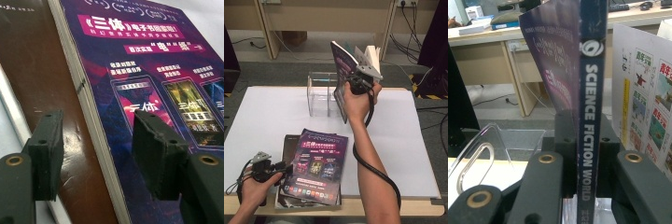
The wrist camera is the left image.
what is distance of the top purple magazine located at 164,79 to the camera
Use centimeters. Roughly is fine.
Around 17 cm
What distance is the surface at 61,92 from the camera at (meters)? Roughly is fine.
Around 0.13 m
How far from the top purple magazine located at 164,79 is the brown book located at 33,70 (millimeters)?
Around 101 mm
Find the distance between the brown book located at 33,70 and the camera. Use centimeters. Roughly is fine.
Around 13 cm
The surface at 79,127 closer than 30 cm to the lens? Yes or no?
Yes
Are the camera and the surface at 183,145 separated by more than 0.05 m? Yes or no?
Yes
